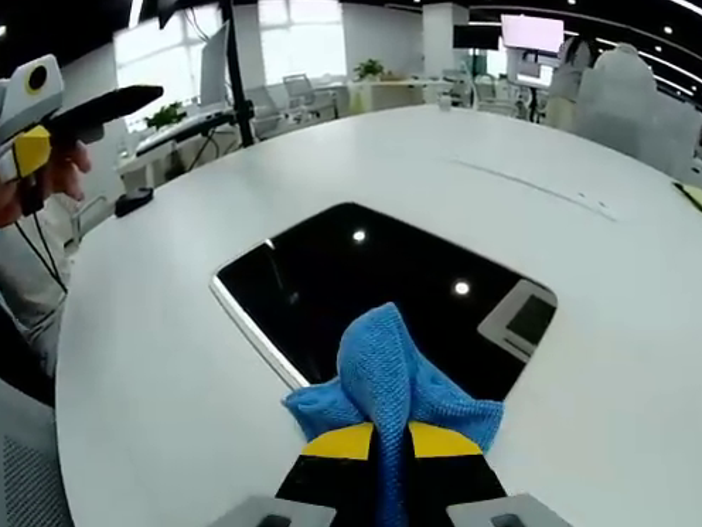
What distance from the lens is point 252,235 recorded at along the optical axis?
0.962 ft

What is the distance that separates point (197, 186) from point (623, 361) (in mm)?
620

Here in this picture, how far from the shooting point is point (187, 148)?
2.685 metres

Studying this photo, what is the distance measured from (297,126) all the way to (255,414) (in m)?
3.586

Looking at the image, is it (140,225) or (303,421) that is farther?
(140,225)

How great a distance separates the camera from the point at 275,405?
0.468 feet

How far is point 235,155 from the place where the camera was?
2.081 ft

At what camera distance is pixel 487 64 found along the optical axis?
3015 mm

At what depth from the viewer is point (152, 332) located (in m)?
0.198

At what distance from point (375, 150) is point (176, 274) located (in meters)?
0.373

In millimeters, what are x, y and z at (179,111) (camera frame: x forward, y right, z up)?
(2131, -1581, 1412)

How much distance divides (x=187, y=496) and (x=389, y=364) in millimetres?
127

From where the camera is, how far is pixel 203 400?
0.147 meters

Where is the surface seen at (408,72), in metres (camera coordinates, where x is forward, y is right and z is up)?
(5.050, 1.054, 3.874)

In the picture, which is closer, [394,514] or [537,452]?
[394,514]

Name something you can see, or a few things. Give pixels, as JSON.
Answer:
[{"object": "white table", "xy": [641, 370]}]

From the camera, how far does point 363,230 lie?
0.869 feet

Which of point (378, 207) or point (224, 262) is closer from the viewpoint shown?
point (224, 262)
